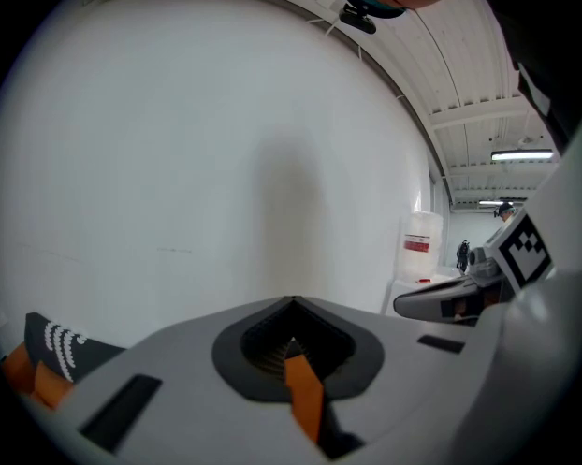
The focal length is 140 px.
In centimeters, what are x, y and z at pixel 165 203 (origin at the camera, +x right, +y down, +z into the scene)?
(-30.8, -7.0, 27.4)

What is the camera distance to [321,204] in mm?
494

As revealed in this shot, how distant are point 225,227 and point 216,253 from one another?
7.1 centimetres

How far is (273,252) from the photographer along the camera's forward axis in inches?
16.65

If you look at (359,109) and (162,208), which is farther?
(359,109)

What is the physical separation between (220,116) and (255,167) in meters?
0.189

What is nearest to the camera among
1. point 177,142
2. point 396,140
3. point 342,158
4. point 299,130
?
point 177,142

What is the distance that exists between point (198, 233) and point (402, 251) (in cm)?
113.6

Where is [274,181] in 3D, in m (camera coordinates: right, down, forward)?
(-0.049, -0.154, 0.406)

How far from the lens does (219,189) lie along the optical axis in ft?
1.104

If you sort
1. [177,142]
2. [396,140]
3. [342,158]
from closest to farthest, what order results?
[177,142] → [342,158] → [396,140]

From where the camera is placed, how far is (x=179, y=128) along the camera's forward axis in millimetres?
262

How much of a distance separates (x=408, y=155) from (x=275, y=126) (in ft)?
4.015

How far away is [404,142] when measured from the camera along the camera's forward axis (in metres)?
0.882

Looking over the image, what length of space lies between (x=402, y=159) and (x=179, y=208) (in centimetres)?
135.5

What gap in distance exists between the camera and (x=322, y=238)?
0.507 metres

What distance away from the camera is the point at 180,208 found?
0.294m

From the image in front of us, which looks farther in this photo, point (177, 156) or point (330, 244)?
point (330, 244)

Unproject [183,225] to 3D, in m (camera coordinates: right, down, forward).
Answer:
(-0.266, -0.016, 0.302)

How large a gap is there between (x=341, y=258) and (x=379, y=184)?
0.473 meters

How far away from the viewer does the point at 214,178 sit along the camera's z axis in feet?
1.076

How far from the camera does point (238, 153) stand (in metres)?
0.348

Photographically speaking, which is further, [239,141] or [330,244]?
[330,244]
